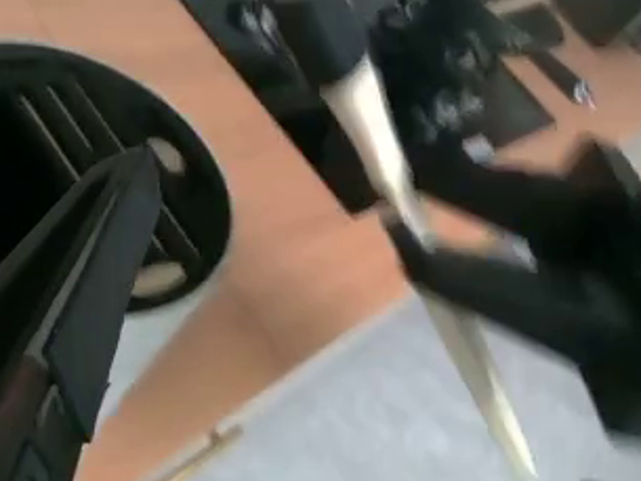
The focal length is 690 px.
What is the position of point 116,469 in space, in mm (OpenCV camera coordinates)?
(-122, 137, 428)

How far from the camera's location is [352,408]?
1601 mm

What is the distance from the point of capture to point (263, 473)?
1.378 meters

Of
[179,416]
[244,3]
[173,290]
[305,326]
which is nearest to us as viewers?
[173,290]

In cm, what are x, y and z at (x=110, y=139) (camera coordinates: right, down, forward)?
(-9.2, -4.4, 30.4)

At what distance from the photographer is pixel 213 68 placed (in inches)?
30.23

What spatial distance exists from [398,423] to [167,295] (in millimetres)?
1464

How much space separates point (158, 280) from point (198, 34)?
58.4cm

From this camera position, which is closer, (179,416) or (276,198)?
(179,416)

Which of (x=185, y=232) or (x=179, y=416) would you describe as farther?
(x=179, y=416)

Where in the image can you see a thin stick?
(360, 112)

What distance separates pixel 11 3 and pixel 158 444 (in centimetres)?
43.3

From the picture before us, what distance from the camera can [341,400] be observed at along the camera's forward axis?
1585 mm

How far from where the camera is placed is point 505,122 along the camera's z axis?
42.23 inches

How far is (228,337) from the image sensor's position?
21.52 inches

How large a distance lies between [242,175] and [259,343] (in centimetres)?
18.6

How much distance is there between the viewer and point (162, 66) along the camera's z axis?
715 millimetres

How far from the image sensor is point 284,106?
0.805m
